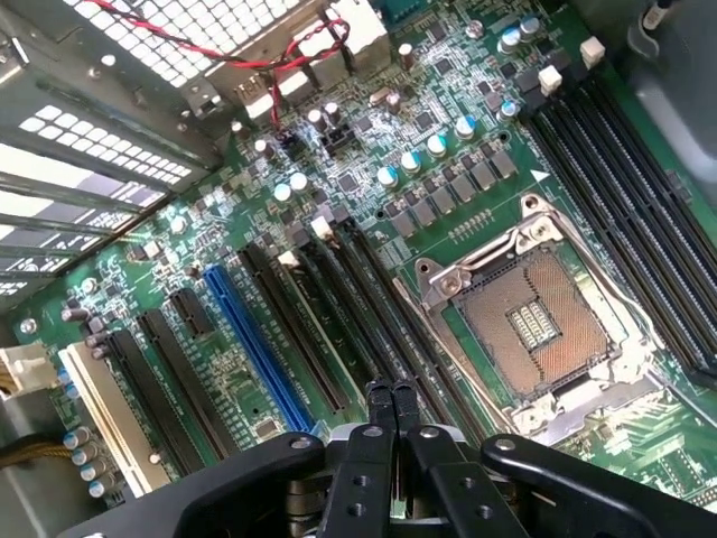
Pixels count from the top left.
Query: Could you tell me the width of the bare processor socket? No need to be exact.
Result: Just about 0.05m.
